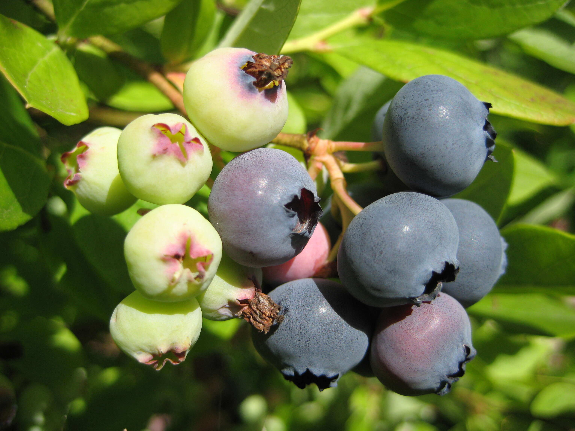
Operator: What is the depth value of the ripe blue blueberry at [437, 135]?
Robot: 6.9 centimetres
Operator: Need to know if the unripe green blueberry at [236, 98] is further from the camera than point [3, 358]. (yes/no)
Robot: No
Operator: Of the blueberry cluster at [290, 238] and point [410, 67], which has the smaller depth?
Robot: The blueberry cluster at [290, 238]
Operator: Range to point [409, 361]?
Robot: 7.2 centimetres
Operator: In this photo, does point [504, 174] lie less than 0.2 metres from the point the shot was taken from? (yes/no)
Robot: Yes
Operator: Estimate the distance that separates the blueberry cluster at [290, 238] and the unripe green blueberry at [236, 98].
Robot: 1.7 centimetres
